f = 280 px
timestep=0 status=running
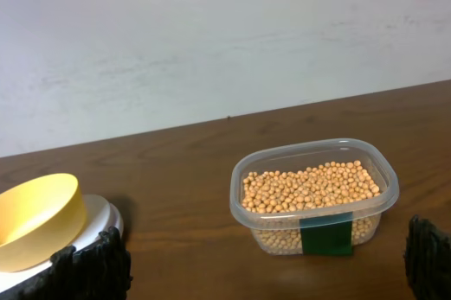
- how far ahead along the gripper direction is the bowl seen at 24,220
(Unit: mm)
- 197 millimeters
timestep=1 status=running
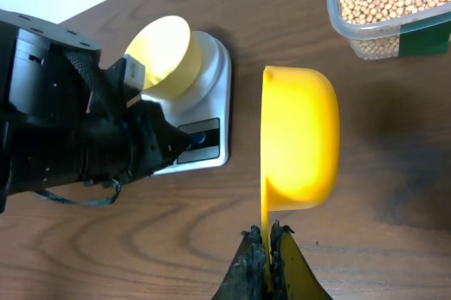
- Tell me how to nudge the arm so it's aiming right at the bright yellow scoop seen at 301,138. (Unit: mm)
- right: 15 millimeters; up: 35 millimeters
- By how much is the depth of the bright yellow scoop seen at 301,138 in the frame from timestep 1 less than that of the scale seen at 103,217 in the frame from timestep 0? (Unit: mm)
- 238 millimeters
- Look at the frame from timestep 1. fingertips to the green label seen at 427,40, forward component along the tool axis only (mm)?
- 235 millimeters
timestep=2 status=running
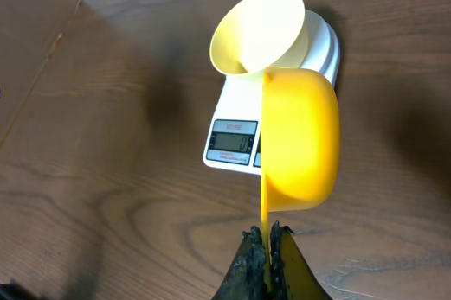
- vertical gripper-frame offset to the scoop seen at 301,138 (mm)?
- up: 36 millimeters
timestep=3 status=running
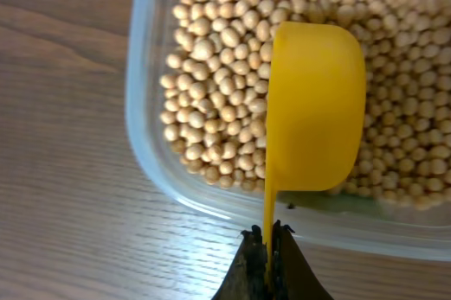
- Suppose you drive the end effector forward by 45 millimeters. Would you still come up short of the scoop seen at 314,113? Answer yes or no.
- no
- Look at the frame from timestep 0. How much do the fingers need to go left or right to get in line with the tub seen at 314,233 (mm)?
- right: 50 millimeters
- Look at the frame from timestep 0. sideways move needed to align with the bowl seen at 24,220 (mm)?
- left: 283 millimeters
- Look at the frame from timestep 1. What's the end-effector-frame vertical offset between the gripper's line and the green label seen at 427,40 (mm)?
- up: 59 millimeters
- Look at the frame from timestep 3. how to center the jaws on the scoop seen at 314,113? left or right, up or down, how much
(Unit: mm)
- right: 19 millimeters; up: 44 millimeters
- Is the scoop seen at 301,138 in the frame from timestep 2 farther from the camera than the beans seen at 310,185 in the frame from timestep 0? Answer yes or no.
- no
